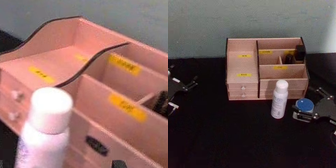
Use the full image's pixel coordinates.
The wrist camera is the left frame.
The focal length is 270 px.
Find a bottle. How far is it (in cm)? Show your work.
Position in the image: (36, 158)
Edges: (17, 150), (63, 161)
Size in the image = sqrt((63 - 17)^2 + (161 - 150)^2) = 47 px
Real size ≈ 4.2 cm
Distance from the camera = focal length * real size / size in the image = 270 * 4.2 / 47 = 24.1 cm
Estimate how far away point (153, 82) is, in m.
0.35
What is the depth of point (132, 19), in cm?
49.7
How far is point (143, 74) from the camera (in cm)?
36.2
